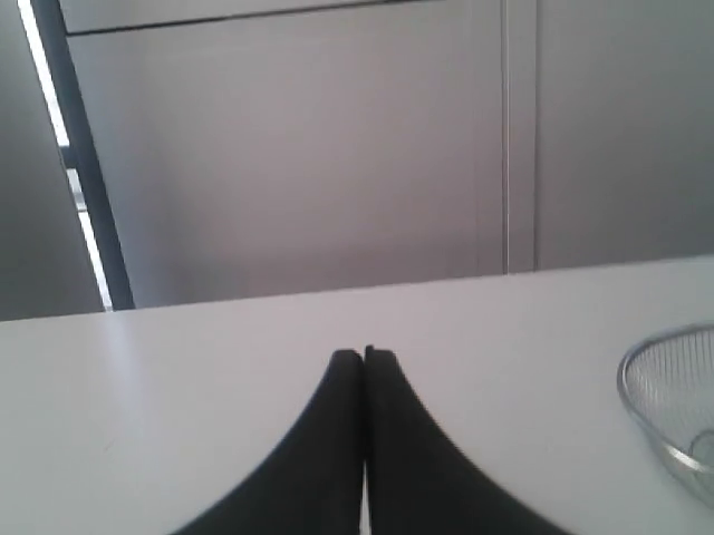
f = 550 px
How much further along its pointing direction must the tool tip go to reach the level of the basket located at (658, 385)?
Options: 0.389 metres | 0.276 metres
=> 0.276 metres
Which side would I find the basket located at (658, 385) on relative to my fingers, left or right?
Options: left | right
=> right
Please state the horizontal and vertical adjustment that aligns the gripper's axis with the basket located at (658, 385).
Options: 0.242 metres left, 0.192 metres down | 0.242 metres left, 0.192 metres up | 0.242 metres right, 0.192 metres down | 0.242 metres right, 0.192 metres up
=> 0.242 metres right, 0.192 metres down
